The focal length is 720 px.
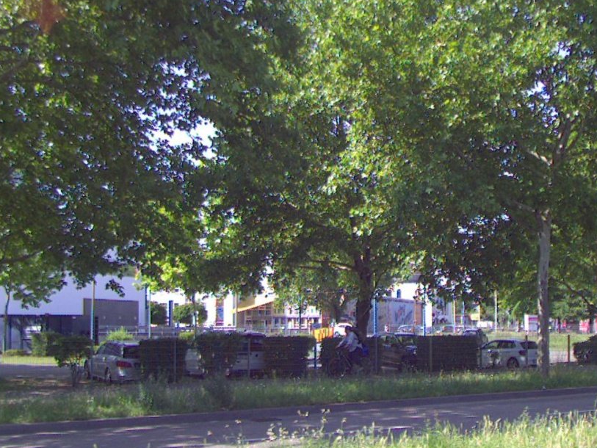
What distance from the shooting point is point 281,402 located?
13.7 metres

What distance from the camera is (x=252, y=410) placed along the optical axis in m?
13.2

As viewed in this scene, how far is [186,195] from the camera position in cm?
2429

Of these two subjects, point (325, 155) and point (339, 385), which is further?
point (325, 155)

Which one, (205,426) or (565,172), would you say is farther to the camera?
(565,172)

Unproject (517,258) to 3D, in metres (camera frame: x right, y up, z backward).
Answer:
(9.94, -1.51, -32.69)

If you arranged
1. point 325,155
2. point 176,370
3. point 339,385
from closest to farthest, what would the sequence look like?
point 339,385, point 176,370, point 325,155

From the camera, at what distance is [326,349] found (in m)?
25.2

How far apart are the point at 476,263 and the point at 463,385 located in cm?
1171

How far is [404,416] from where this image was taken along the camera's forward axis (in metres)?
12.0

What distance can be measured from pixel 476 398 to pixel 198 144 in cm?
800

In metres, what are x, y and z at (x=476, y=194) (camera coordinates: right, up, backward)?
(4.61, 0.70, -18.85)

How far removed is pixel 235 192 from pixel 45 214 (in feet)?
27.9

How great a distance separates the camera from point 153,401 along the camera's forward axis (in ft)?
42.5

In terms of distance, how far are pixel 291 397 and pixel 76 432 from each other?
462cm

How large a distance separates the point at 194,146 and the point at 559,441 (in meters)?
11.2

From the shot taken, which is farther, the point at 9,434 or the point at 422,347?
the point at 422,347

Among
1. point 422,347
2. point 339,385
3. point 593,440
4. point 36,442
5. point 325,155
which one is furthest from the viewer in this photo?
point 422,347

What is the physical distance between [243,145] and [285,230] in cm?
1603

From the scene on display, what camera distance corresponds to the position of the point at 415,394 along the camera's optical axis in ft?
49.3

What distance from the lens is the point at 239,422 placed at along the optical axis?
11367mm

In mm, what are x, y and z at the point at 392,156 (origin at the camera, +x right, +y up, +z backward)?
(2551, 1708, -19846)

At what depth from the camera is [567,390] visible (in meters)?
16.7
